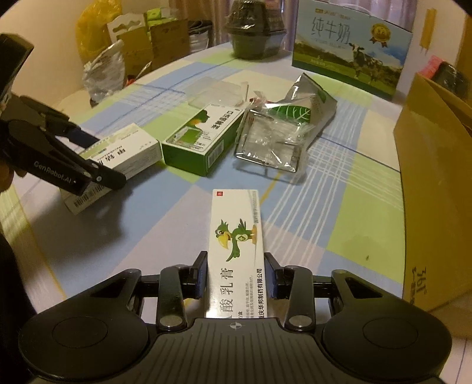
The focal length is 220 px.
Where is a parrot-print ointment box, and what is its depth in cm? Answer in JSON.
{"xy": [236, 294], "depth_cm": 11.7}
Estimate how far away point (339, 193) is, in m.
0.223
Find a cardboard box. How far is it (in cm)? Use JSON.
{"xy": [194, 148], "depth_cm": 21.7}
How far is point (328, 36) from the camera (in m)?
0.369
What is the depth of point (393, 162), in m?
0.262
